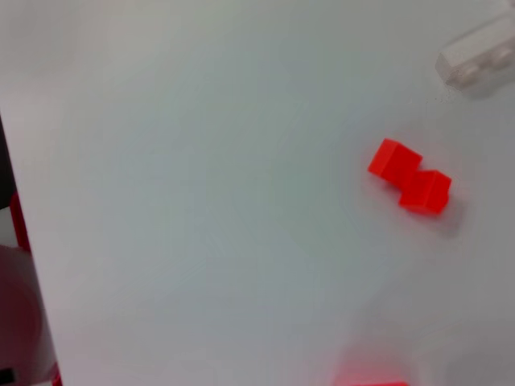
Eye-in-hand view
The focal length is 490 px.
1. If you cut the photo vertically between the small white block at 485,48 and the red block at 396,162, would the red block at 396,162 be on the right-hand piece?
no
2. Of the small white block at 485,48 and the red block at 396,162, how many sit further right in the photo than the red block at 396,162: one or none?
one
